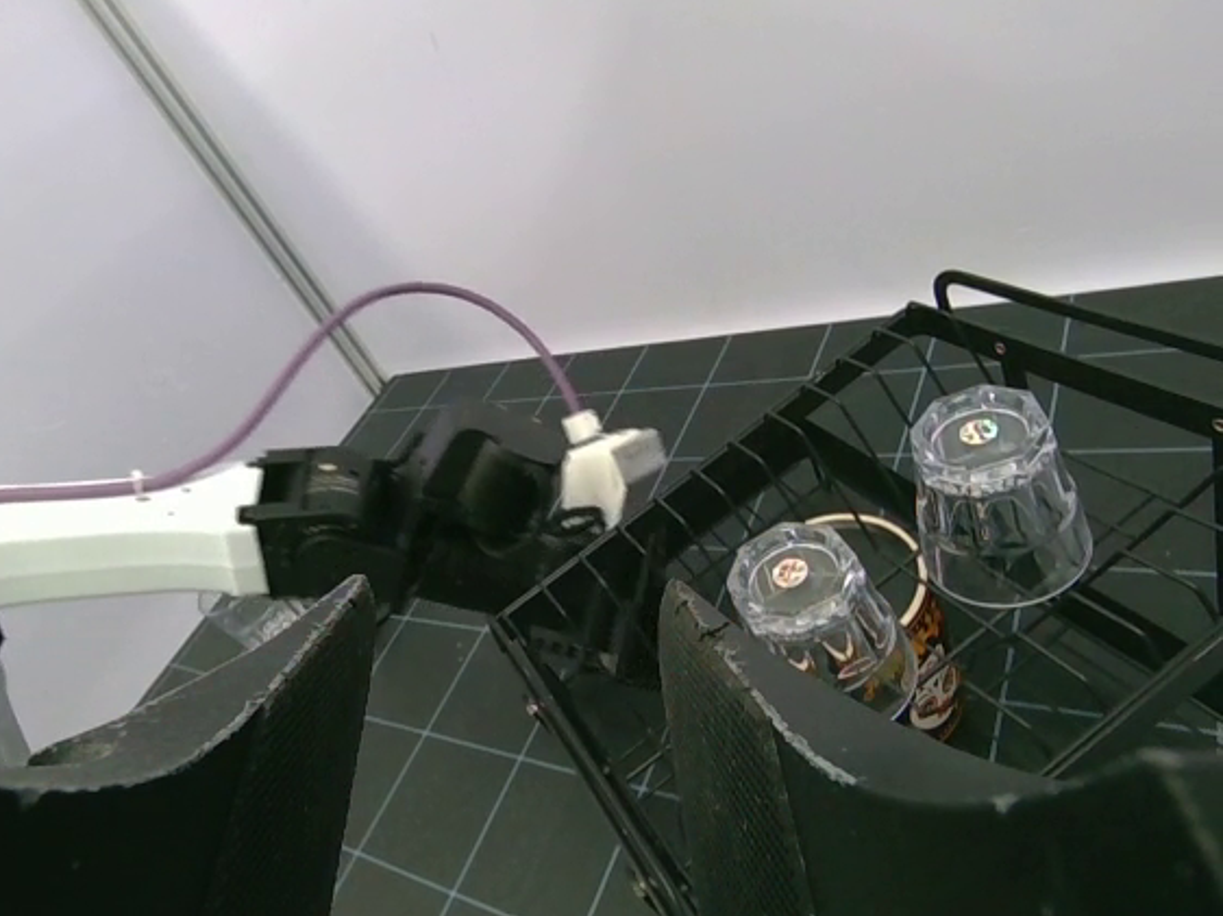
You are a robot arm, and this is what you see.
Query: Taking min over x of the image's centre point and the cup, which would be picked, the centre or the object?
Result: the centre
Query: Where should a robot be, left or right of the cup, to push it away from the side edge of the picture it's nearest?
Result: right
Query: Suppose the left side of the image were blacked out. Would the part of the dish rack at <1095, 673> be hidden?
Result: no
